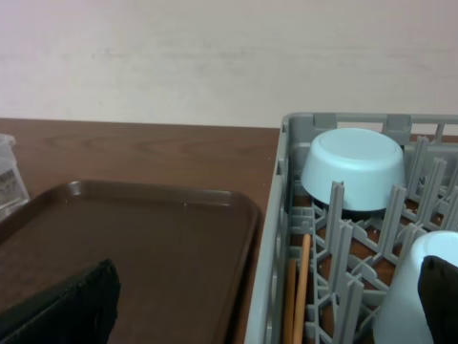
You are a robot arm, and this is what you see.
Q1. Before grasping the brown serving tray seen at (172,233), does the gripper need to go left? (yes/no)
A1. yes

Q2. How far is the brown serving tray in front of your fingers, counting only the direction they point, in centimeters?
A2. 22.8

